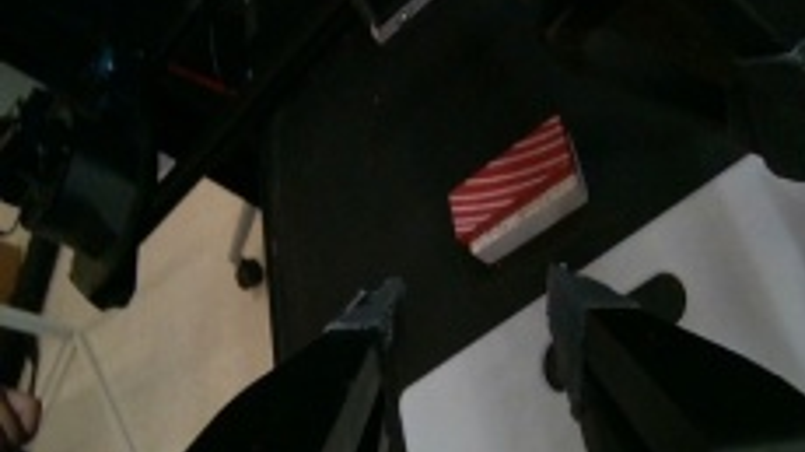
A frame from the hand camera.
Q: In this picture, how far from the camera is the red-striped toy? Use a full sentence.
A: The red-striped toy is at a depth of 31.0 centimeters.
Q: The red-striped toy length? Use a full sentence.
A: Based on the photo, the length of the red-striped toy is estimated at 7.6 centimeters.
